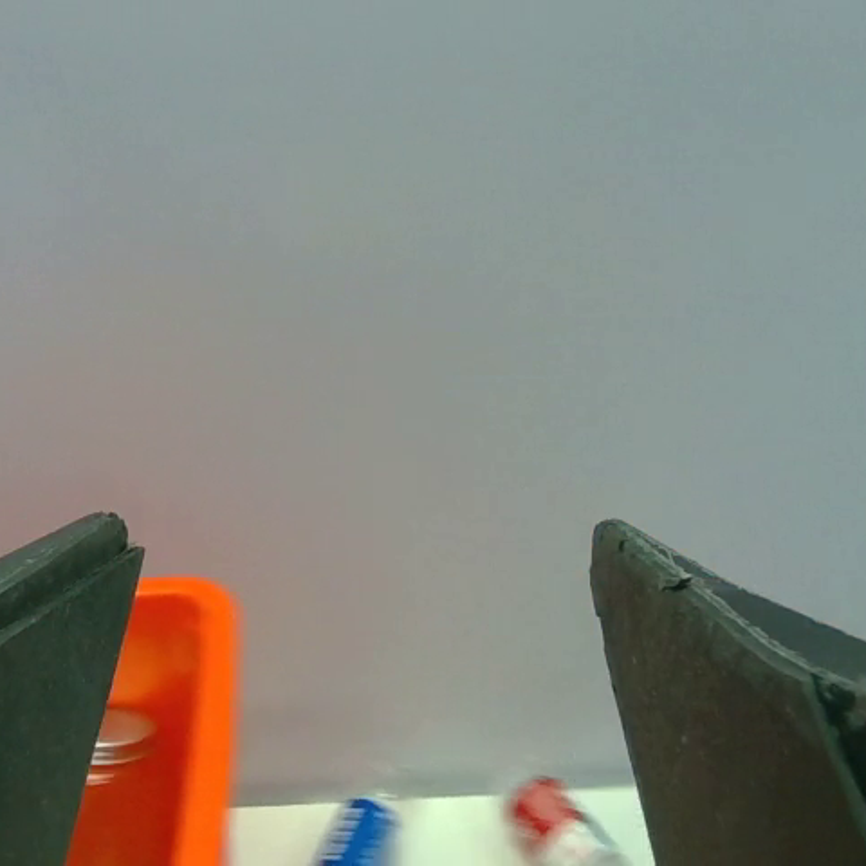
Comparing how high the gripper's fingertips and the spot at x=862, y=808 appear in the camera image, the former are higher.
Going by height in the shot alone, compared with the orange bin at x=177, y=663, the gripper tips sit higher.
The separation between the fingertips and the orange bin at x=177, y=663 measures 40.3 cm.
